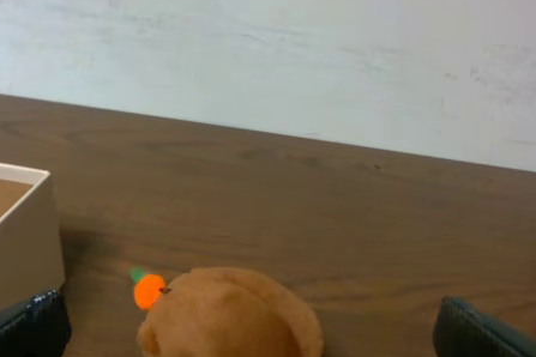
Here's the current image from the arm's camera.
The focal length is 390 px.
Compared with the fingertips, the brown toy sits off to the side by 0.3 inches to the left.
The remaining forward travel before the fingers are even with the brown toy is 2.9 inches.
In image space, the end effector points at the brown toy after moving down.
